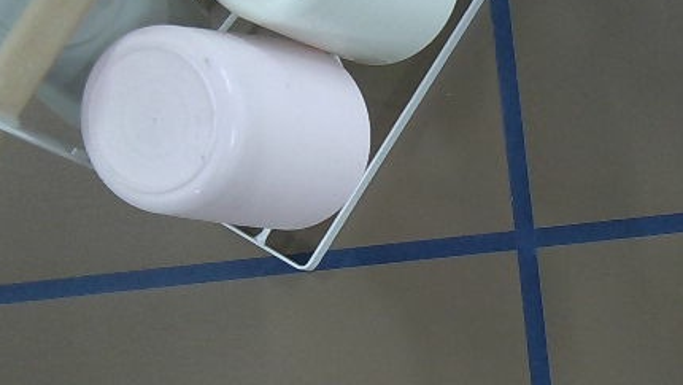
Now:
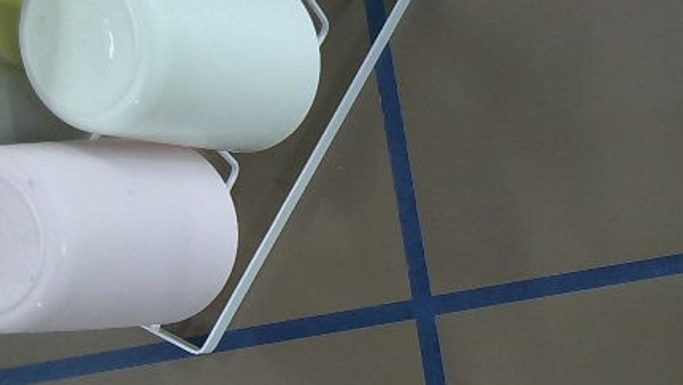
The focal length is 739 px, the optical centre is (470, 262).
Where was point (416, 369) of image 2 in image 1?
[515, 300]
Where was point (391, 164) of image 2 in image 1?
[501, 94]
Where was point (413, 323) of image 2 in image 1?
[514, 254]
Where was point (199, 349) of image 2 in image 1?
[302, 265]
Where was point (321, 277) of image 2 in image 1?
[425, 203]
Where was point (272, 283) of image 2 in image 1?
[376, 206]
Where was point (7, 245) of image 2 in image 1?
[178, 125]
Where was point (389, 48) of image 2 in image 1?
out of view
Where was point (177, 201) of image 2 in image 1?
[325, 101]
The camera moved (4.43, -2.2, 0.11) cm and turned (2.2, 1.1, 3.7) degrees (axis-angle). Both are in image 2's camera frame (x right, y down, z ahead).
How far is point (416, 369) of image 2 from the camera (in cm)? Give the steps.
Same point in image 1: (515, 300)
Lens distortion: small
Without the rotation = (515, 300) rotated by (-2.2, -1.1, -3.7) degrees = (504, 326)
Disparity in x = 504 - 416 = 88 px
Pixels from centre = 504 - 470 = 34 px
Depth = (focal length * move right - pixels from centre * move ahead) / disparity = (739 * 4.43 - 34 * 0.11) / 88 = (3273.77 - 3.74) / 88 = 3270.03 / 88 = 37.2 cm
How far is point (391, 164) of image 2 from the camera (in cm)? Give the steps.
Same point in image 1: (501, 94)
Lens distortion: small
Without the rotation = (501, 94) rotated by (-2.2, -1.1, -3.7) degrees = (477, 122)
Disparity in x = 477 - 391 = 86 px
Pixels from centre = 477 - 470 = 7 px
Depth = (focal length * move right - pixels from centre * move ahead) / disparity = (739 * 4.43 - 7 * 0.11) / 86 = (3273.77 - 0.77) / 86 = 3273 / 86 = 38.1 cm
